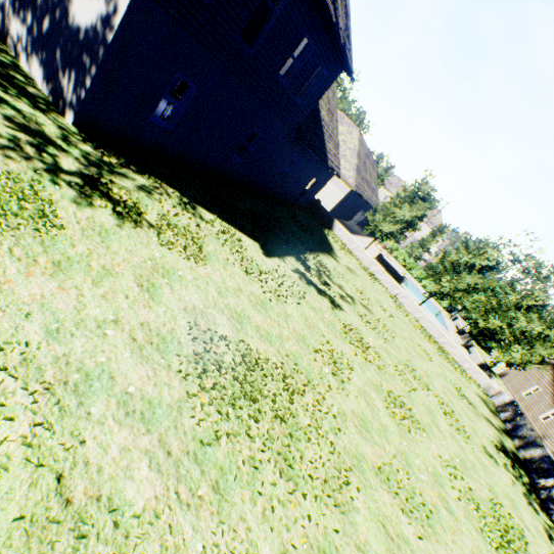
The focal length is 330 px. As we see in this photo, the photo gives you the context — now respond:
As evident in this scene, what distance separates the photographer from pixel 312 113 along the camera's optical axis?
19.4m

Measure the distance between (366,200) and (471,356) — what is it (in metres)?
20.4

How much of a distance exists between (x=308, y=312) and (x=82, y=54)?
9211mm

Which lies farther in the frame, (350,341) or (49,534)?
(350,341)

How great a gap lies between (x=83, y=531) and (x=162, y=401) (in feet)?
5.72

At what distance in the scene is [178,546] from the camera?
3.28 m

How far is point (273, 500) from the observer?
15.0 feet

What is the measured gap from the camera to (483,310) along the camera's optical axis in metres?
35.0

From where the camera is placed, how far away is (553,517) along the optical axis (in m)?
13.5

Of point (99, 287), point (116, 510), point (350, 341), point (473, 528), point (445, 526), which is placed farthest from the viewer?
point (350, 341)

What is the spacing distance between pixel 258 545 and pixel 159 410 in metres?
2.11

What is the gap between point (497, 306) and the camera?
33173 mm

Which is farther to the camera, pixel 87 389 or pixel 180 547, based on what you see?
pixel 87 389

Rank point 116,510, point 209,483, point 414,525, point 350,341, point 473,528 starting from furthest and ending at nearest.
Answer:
point 350,341 > point 473,528 > point 414,525 > point 209,483 > point 116,510

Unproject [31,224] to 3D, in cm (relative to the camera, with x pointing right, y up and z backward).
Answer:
(-393, 83, -507)

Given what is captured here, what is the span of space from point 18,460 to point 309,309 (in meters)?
9.05

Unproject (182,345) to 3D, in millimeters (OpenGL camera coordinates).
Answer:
(-1650, -1209, -5522)

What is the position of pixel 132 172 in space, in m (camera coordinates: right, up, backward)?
(-4.03, 2.87, -9.04)

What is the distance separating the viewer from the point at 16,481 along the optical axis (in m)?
2.73

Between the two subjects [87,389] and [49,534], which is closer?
[49,534]

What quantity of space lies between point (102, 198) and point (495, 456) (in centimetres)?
1804

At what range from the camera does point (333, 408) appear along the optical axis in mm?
7634

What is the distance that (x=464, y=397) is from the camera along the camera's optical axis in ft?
61.1
